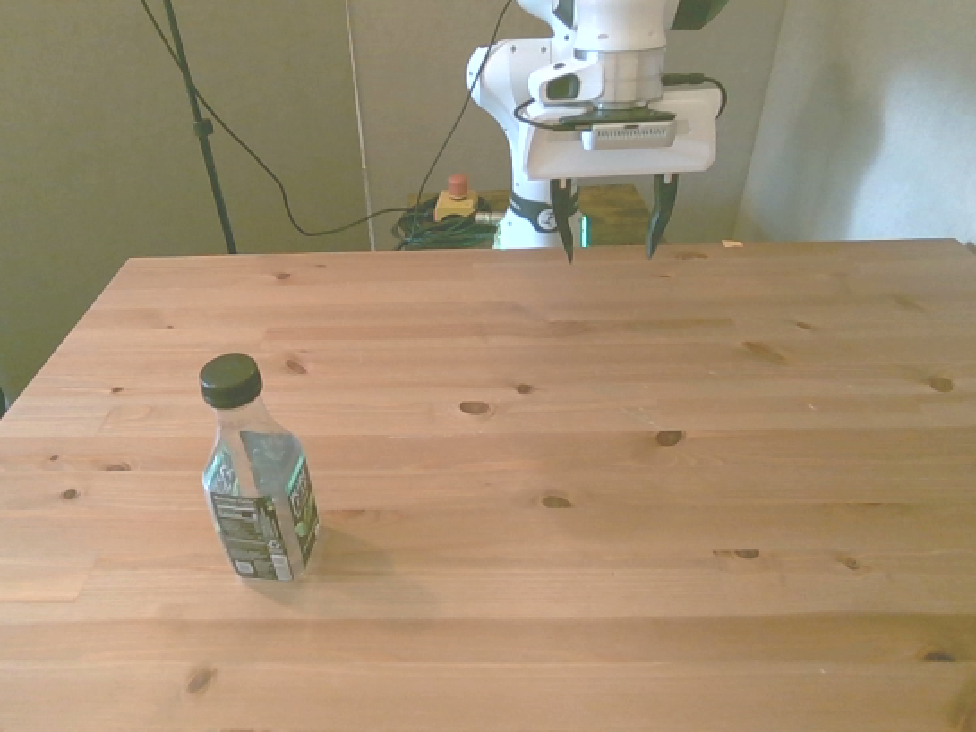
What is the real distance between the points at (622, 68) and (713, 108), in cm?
10.9
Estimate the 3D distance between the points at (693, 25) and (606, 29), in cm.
14.7
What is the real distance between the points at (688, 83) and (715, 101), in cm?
3.4
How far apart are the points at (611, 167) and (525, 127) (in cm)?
9.7
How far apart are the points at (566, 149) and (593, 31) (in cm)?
11.2
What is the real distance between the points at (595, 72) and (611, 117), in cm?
4.8
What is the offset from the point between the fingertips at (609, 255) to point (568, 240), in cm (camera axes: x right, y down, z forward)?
-4.8, -1.4, -1.8
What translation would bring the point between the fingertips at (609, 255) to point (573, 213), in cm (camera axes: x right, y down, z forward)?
-4.5, -4.1, -3.2
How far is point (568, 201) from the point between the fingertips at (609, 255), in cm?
8.4
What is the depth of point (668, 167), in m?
0.702
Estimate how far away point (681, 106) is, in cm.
67.5
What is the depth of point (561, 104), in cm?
66.3
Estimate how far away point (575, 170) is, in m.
0.706
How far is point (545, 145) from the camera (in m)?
0.695
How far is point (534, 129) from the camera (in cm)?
68.3
